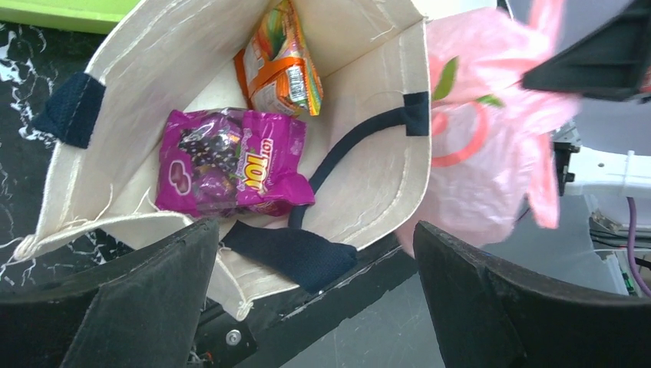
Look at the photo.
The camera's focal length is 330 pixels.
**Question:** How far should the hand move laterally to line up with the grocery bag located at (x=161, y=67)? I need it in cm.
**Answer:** left: 12.4 cm

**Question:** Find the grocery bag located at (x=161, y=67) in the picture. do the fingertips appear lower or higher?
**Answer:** lower

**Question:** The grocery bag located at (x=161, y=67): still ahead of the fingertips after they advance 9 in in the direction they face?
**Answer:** nope

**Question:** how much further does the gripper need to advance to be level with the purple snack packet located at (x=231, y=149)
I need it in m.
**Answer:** ~0.191 m

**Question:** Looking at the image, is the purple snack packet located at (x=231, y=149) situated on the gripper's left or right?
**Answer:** left

